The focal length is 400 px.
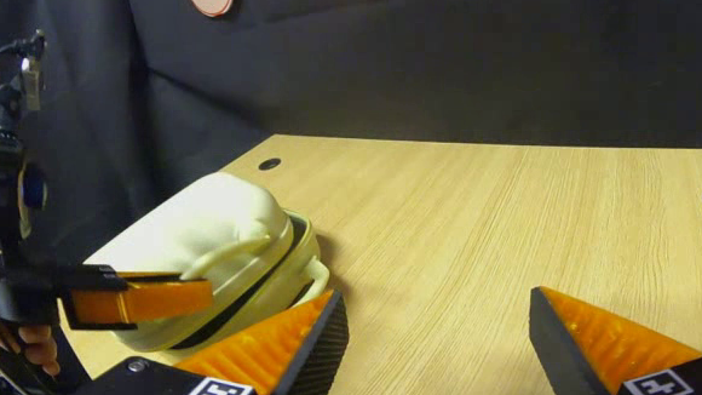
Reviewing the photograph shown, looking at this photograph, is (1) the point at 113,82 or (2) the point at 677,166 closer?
(2) the point at 677,166

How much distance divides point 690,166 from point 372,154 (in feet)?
1.81

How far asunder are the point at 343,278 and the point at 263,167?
1.382 feet

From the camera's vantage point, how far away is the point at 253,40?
71.6 cm

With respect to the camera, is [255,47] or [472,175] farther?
[255,47]

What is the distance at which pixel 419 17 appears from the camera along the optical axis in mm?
493

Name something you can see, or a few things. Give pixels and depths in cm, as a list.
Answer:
- table (546, 217): 45.1 cm

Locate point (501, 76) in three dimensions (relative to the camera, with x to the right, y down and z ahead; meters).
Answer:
(0.214, -0.194, 0.502)

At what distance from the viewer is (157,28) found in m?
0.88

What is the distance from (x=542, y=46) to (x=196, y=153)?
95.9 centimetres

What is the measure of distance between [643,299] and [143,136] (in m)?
1.22

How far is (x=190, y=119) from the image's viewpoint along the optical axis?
1028 millimetres

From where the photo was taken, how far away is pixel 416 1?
47.5 cm

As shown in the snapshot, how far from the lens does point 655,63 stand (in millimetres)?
350

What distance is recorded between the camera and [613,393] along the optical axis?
0.07 meters

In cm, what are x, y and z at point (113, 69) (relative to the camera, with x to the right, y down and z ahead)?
(-72.5, -36.8, 93.0)

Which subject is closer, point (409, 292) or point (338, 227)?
point (409, 292)

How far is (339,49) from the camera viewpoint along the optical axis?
0.62m
